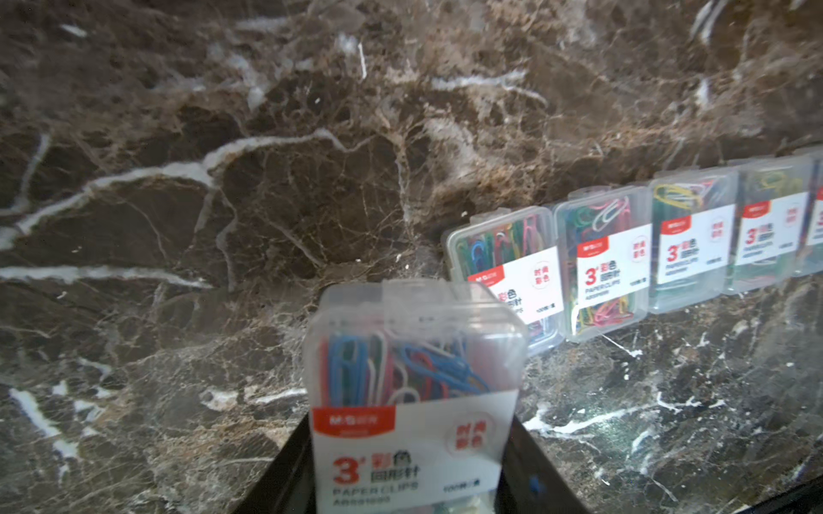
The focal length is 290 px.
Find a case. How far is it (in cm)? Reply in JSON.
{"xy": [692, 195], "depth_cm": 14.7}
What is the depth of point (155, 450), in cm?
14.2
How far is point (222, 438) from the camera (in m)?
0.148
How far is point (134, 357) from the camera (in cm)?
13.1
